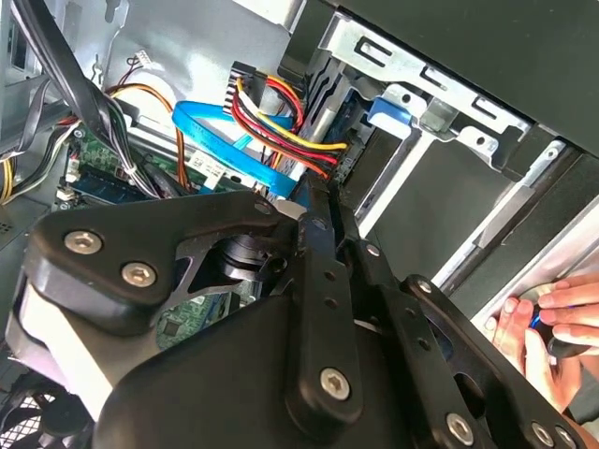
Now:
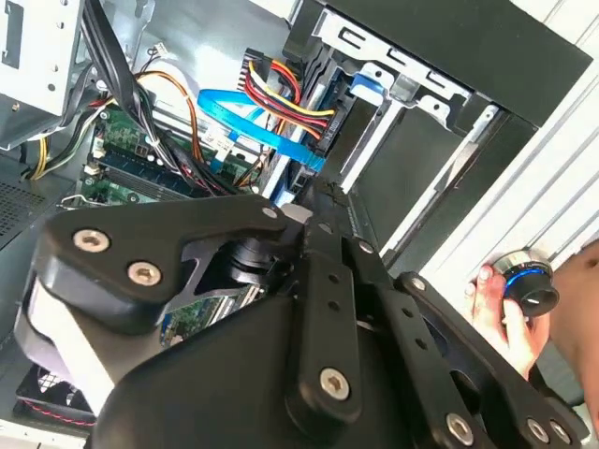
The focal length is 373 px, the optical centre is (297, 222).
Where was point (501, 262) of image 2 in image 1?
[528, 294]
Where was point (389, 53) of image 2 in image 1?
[424, 73]
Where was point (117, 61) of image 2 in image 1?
[71, 75]
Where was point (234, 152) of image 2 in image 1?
[228, 175]
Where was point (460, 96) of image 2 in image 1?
[515, 129]
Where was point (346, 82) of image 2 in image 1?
[363, 107]
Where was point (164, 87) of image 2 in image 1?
[147, 101]
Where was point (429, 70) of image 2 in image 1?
[476, 95]
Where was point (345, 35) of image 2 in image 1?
[364, 47]
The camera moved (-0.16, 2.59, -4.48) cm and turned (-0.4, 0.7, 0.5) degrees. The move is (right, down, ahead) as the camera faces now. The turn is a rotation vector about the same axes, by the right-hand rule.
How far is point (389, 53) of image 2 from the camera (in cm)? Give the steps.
Match in image 1: (424, 73)
Lens distortion: small
With the camera's turn undone = (424, 73) rotated by (0.4, -0.7, -0.5) degrees = (418, 70)
Disparity in x = 418 - 389 = 29 px
Pixels from centre = 418 - 297 = 121 px
Depth = (focal length × move right - pixels from centre × move ahead) / disparity = (373 × (-0.16) - 121 × (-4.48)) / 29 = (-59.68 - (-542.08)) / 29 = 482.4 / 29 = 16.6 cm
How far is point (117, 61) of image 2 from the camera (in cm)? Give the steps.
Match in image 1: (71, 75)
Lens distortion: small
With the camera's turn undone = (71, 75) rotated by (0.4, -0.7, -0.5) degrees = (63, 73)
Disparity in x = 63 - 117 = -54 px
Pixels from centre = 63 - 297 = -234 px
Depth = (focal length × move right - pixels from centre × move ahead) / disparity = (373 × (-0.16) - (-234) × (-4.48)) / (-54) = (-59.68 - 1048.32) / (-54) = -1108 / (-54) = 20.5 cm
